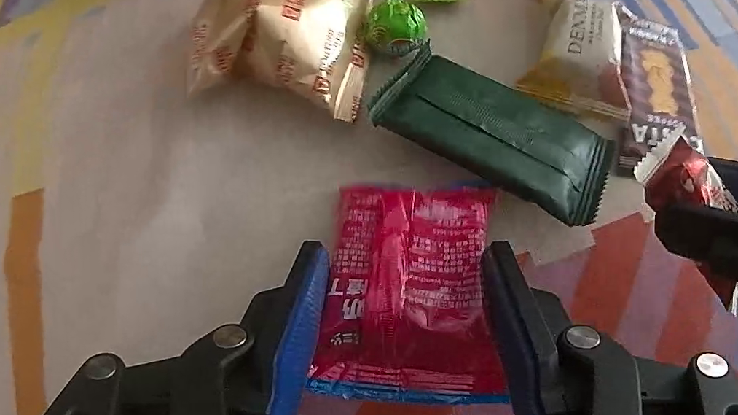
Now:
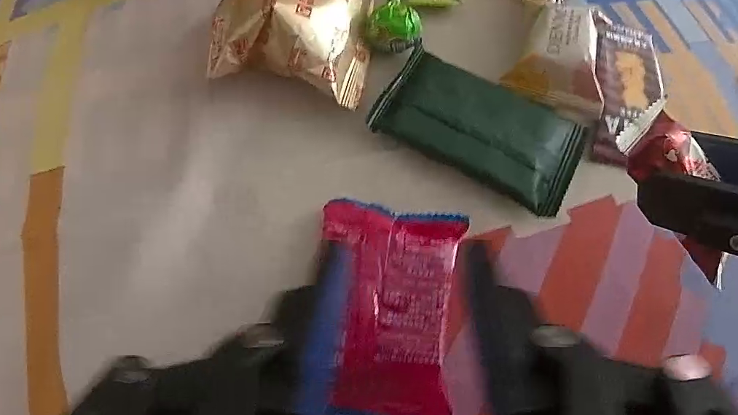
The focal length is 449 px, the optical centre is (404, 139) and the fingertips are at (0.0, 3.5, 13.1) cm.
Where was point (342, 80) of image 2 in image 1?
[338, 90]
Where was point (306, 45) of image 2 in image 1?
[295, 52]
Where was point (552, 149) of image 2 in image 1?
[580, 155]
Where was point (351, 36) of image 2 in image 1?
[347, 40]
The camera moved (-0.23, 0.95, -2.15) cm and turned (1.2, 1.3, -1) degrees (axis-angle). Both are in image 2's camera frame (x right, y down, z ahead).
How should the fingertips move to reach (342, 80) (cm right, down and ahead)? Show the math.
Same point in image 1: (338, 90)
Lens distortion: small
Corrected for the turn = (338, 90) rotated by (-1.2, -1.3, 1) degrees = (328, 98)
Disparity in y = 98 - 80 = 18 px
Pixels from centre = 98 - 139 = -41 px
Depth = (focal length * move down - pixels from centre * move ahead) / disparity = (449 * 0.95 - (-41) * (-2.15)) / 18 = (426.55 - 88.15) / 18 = 338.4 / 18 = 18.8 cm
Right of the camera = (x - centre x) * depth / focal length = (342 - 404) * 18.8 / 449 = -2.6 cm
Down from the camera = (y - centre y) * depth / focal length = (80 - 139) * 18.8 / 449 = -2.5 cm
From the fingertips = (right, down, depth) - fingertips = (-2.6, -2.5, 18.8) - (0.0, 3.5, 13.1) = (-2.6, -6.0, 5.7) cm
If I closed now, would that point be between the fingertips? no
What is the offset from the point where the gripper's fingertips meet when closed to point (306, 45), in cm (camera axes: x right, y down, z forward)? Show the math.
Same point in image 1: (295, 52)
Lens distortion: small
Corrected for the turn = (295, 52) rotated by (-1.2, -1.3, 1) degrees = (286, 59)
Disparity in x = 286 - 306 = -20 px
Pixels from centre = 286 - 404 = -118 px
Depth = (focal length * move right - pixels from centre * move ahead) / disparity = (449 * (-0.23) - (-118) * (-2.15)) / (-20) = (-103.27 - 253.7) / (-20) = -356.97 / (-20) = 17.8 cm
Right of the camera ~ -4.1 cm
Down from the camera ~ -3.9 cm
From the fingertips = (right, down, depth) - fingertips = (-4.1, -3.9, 17.8) - (0.0, 3.5, 13.1) = (-4.1, -7.4, 4.7) cm
If I closed now, would that point be between the fingertips? no
